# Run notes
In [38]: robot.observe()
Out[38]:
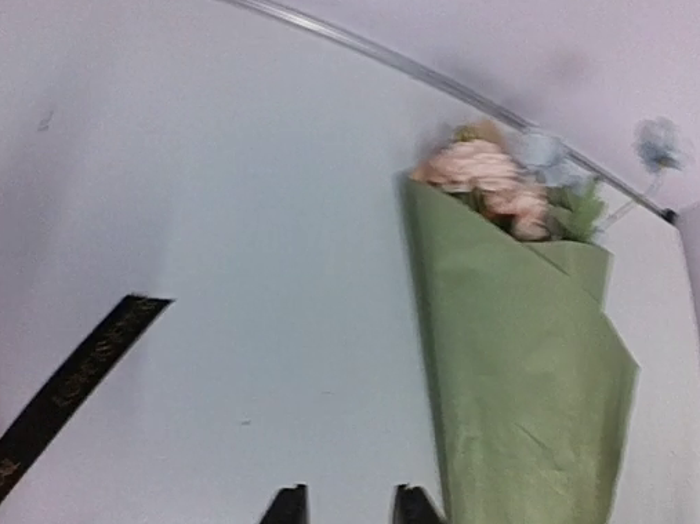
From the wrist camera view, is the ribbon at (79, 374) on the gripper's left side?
Yes
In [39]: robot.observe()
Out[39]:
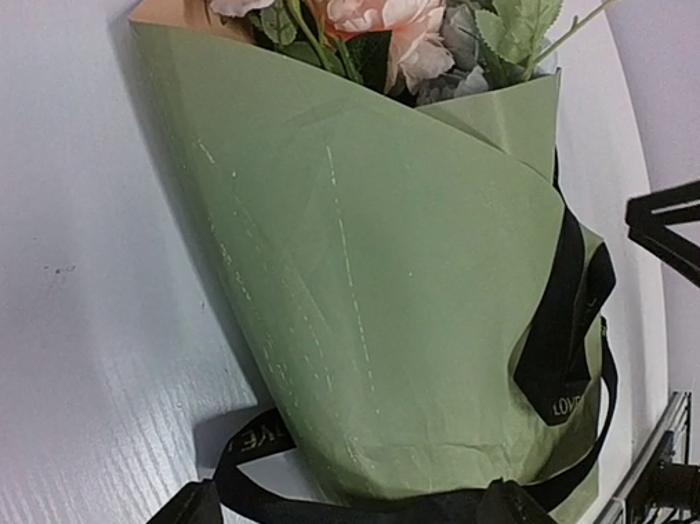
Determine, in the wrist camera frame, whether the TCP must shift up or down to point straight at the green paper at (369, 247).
Up
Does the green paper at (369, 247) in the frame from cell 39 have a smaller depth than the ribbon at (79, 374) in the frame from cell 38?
Yes
